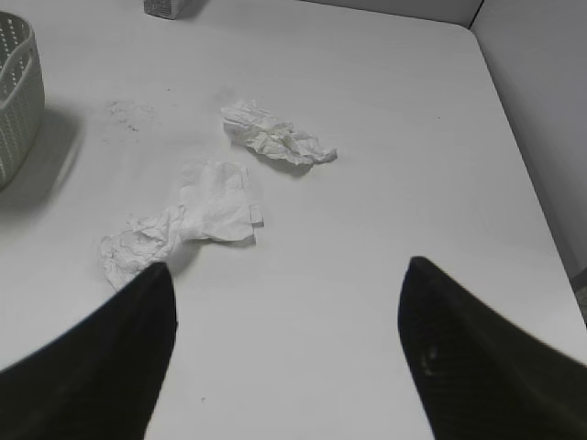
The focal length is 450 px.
Tell me how far the end effector's fingertips are from the waste paper at x=213, y=212. No need to be exact. Use a full sentence.
The gap between the jaw tips and the waste paper at x=213, y=212 is about 27 cm.
